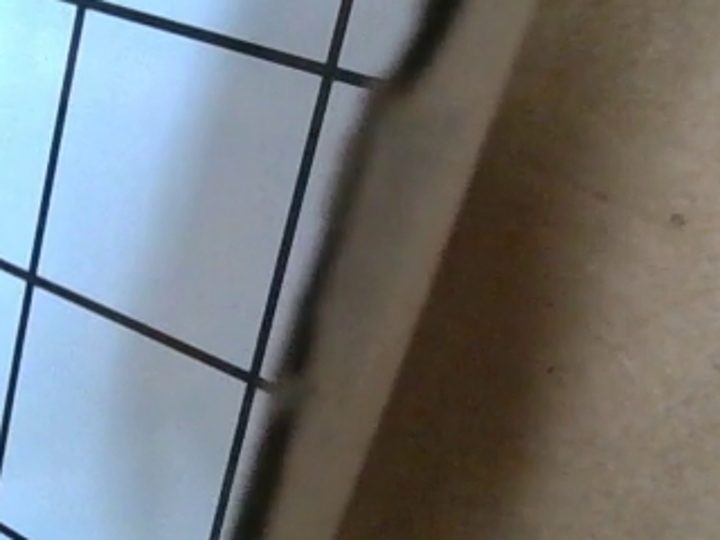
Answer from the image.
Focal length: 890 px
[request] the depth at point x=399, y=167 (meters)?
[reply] 0.259 m.
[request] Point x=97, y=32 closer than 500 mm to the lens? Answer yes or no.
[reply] Yes.
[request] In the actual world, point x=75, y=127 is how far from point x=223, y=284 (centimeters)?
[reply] 8.0 cm.
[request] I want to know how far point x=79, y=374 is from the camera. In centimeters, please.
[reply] 32.3 cm.
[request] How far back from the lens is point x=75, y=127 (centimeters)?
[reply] 31.5 cm.
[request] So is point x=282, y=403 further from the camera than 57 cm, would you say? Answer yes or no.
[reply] No.
